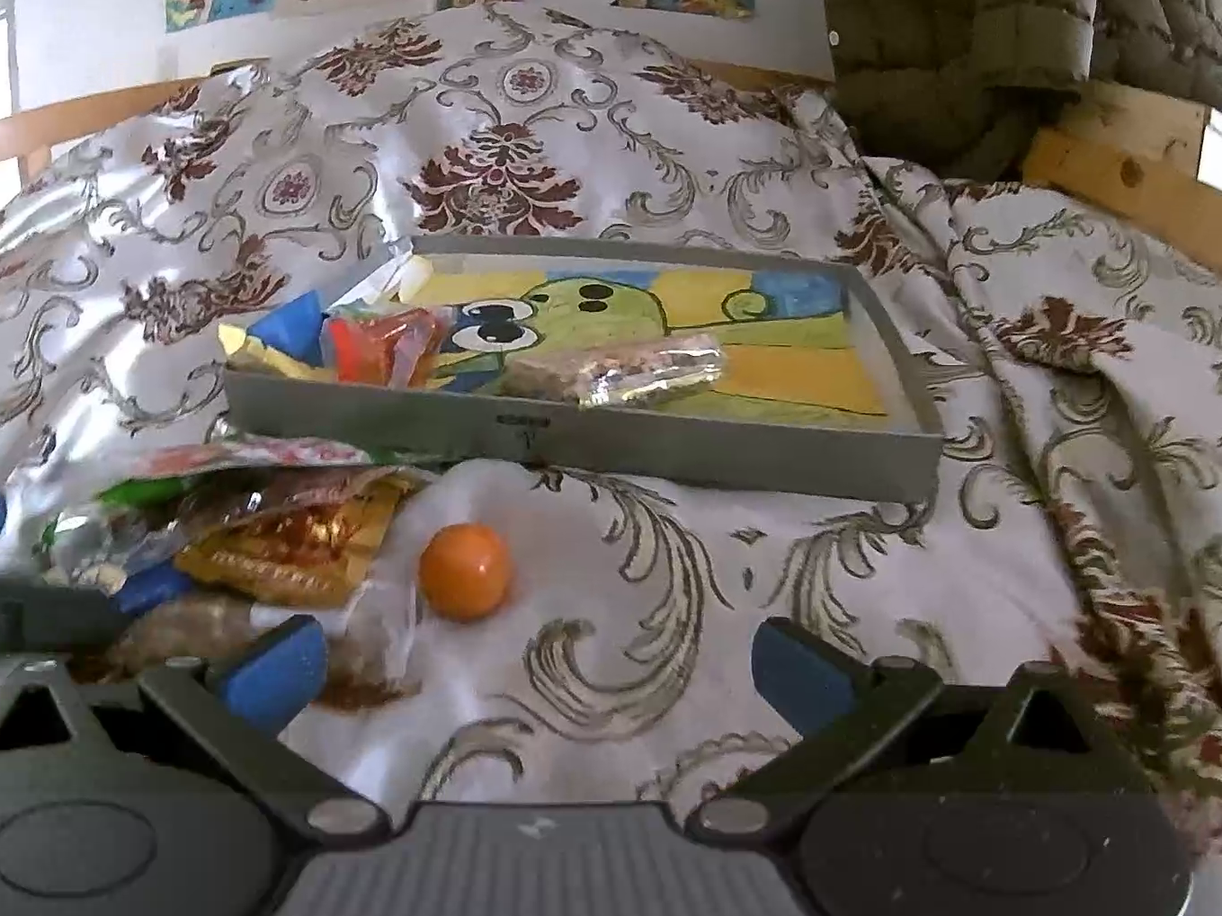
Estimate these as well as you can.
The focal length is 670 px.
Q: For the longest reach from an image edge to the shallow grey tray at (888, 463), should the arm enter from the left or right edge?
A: left
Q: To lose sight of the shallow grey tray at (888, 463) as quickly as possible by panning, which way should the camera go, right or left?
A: left
